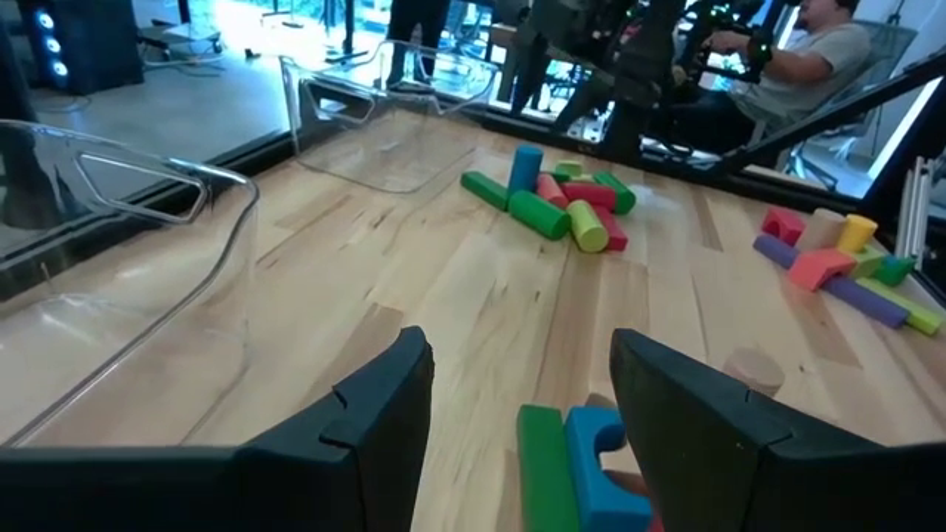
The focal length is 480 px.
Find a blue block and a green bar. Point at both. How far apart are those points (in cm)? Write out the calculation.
Blue block: pixel (615, 510), depth ≈ 21.5 cm
Green bar: pixel (550, 504), depth ≈ 22.8 cm
Difference in the image plane ≈ 2.8 cm
Depth difference = 22.8 - 21.5 = 1.3 cm
Straight-line distance = √(difference in the image plane² + depth difference²) = √(2.8² + 1.3²) = 3.1 cm
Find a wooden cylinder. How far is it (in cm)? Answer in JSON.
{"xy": [822, 231], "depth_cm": 51.7}
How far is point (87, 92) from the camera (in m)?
2.824
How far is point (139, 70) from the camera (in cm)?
311.8
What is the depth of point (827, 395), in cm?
35.2
